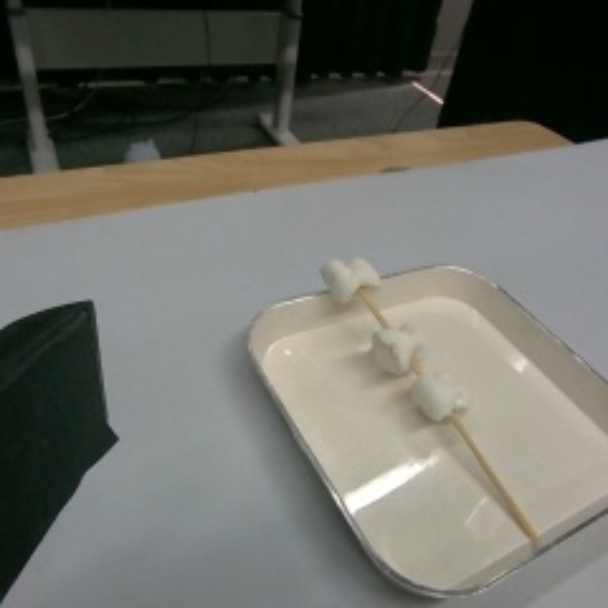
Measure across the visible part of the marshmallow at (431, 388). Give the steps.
Actual size ≈ 2.2 cm
Edges: (419, 376), (455, 412)
Size in pixels = √((455 - 419)² + (412 - 376)²) = 51 px
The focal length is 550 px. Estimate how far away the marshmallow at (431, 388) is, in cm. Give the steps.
Depth = focal length · actual size / size in pixels = 550 · 2.2 / 51 = 23.7 cm
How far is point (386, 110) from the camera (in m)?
2.07
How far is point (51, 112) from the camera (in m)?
1.76
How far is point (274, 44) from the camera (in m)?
1.68
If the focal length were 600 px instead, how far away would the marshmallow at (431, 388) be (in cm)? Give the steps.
Depth = focal length · actual size / size in pixels = 600 · 2.2 / 51 = 25.9 cm
